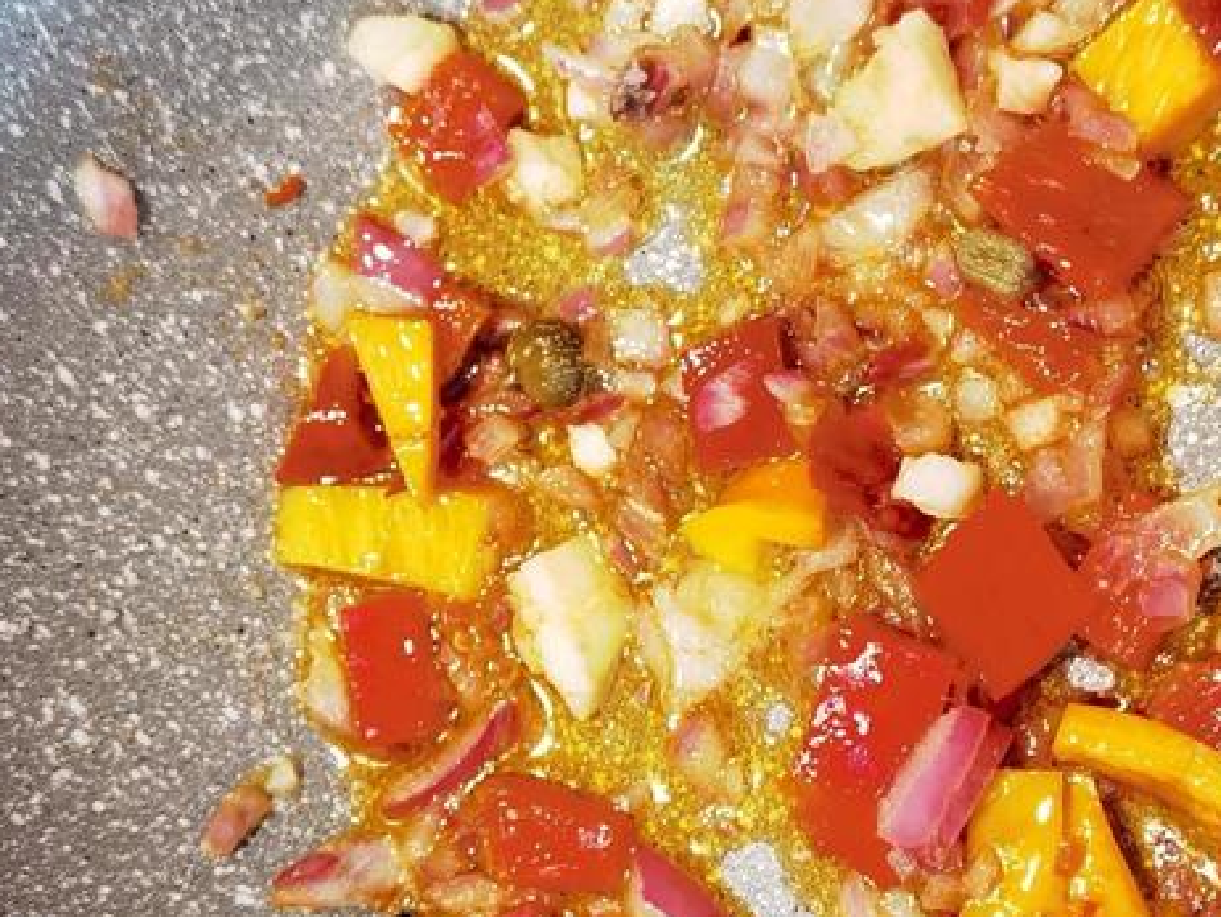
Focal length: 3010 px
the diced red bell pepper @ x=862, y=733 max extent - 2.4 centimeters
